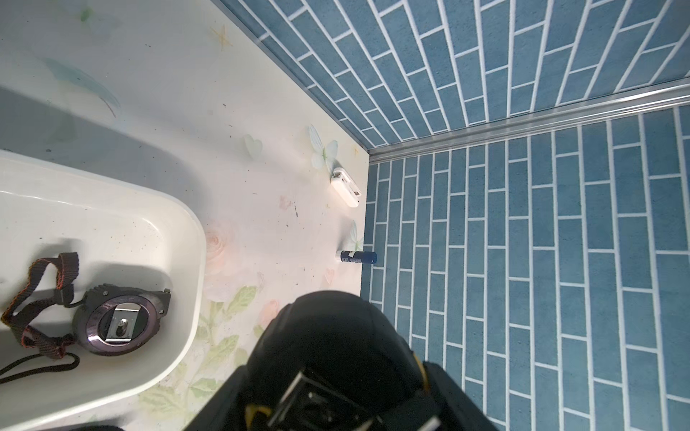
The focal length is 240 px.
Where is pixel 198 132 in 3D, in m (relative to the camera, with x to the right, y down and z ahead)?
(-0.178, -0.119, 0.311)

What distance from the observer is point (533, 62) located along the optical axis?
16.36 inches

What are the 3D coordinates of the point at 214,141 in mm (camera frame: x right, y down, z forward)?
(-167, -114, 328)

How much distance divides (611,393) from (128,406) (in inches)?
28.95

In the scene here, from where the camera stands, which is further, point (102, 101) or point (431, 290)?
point (431, 290)

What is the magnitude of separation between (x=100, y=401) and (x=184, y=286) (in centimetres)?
10.1

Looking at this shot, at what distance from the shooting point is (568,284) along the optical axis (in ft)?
1.58

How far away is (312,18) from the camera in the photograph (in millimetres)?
363

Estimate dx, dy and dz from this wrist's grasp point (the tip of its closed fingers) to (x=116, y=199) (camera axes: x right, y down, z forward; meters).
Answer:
(-0.203, -0.078, 0.127)

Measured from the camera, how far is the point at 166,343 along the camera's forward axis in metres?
0.24

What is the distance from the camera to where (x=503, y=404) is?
0.50m

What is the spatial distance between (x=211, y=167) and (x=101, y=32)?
0.485ft

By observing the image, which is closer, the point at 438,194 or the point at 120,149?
the point at 120,149

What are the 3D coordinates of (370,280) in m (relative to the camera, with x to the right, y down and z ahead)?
(0.096, 0.135, 0.704)

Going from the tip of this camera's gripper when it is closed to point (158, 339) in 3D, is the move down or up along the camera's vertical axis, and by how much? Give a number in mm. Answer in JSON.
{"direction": "down", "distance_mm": 53}

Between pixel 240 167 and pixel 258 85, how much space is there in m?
0.13

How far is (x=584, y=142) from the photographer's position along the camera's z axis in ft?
1.66

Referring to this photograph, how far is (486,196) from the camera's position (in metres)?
0.58

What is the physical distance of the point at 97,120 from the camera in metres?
0.23

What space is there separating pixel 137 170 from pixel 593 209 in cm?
75.7

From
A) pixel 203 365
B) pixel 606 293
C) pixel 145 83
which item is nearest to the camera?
pixel 145 83

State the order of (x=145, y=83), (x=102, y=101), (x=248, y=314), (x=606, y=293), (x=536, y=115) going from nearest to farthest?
(x=102, y=101), (x=145, y=83), (x=248, y=314), (x=606, y=293), (x=536, y=115)

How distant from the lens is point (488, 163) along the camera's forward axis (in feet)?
1.95

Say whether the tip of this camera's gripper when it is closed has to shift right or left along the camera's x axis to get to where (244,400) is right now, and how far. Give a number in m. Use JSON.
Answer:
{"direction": "left", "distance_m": 0.030}

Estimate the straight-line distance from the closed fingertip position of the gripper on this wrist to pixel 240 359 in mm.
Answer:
333

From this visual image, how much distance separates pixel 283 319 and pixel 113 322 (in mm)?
232
